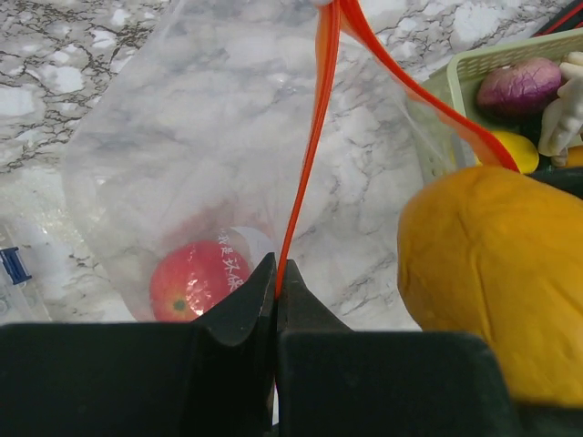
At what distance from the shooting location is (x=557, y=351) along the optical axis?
7.5 cm

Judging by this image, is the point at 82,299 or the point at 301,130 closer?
the point at 82,299

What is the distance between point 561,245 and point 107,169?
31.5 cm

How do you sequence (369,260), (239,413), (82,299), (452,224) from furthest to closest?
(369,260), (82,299), (452,224), (239,413)

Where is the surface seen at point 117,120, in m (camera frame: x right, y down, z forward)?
(-0.150, -0.087, 0.302)

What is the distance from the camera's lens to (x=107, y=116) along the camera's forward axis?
30.0 centimetres

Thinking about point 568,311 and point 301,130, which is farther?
point 301,130

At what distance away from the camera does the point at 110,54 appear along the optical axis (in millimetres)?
299

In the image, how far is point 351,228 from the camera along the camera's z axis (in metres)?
0.37

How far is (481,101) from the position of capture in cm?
37.6

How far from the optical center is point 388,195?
379 mm

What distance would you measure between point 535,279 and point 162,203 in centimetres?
29.1

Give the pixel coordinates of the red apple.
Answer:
(195, 278)

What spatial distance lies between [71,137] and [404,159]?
315 mm

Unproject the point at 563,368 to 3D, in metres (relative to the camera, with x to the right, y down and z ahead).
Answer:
(0.058, 0.031, 0.075)

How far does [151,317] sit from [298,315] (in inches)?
10.59

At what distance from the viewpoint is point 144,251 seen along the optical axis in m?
0.31

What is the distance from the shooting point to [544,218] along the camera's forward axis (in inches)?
3.54
